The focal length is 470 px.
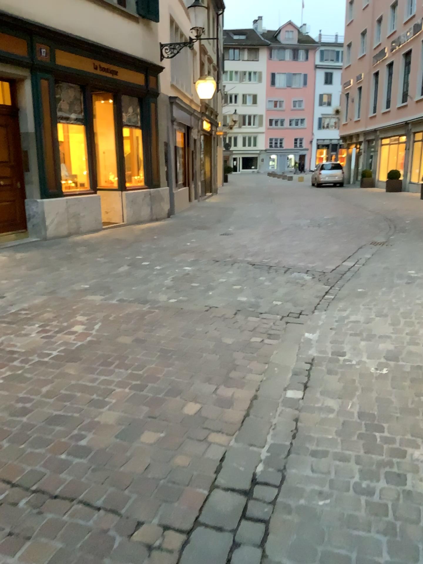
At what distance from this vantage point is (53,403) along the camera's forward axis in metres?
2.54

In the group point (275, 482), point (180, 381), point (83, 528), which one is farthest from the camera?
point (180, 381)

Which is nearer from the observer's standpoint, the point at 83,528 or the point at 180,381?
the point at 83,528

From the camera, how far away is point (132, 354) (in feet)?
10.5

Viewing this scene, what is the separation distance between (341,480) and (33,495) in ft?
4.05

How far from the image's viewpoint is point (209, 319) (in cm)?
396

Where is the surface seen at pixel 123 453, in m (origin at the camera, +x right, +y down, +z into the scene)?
(-0.39, 0.80, 2.10)

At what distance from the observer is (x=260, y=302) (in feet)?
14.9

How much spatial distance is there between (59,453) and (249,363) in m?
1.39

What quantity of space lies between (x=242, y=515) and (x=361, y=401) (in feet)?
3.68

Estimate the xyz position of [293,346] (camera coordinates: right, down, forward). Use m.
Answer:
(0.60, 0.51, 3.44)

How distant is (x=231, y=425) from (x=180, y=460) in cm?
38

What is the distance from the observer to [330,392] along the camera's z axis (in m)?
2.71

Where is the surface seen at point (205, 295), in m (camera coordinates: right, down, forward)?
(-0.06, 0.19, 4.67)

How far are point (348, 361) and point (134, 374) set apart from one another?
1.41m

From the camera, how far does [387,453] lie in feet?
6.92

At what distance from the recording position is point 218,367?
303 cm

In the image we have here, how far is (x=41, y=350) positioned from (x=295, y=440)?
1.91m

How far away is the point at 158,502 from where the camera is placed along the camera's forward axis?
1810 mm

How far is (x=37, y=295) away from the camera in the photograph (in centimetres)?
468

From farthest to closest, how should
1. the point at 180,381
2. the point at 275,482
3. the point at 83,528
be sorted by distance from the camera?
the point at 180,381 → the point at 275,482 → the point at 83,528
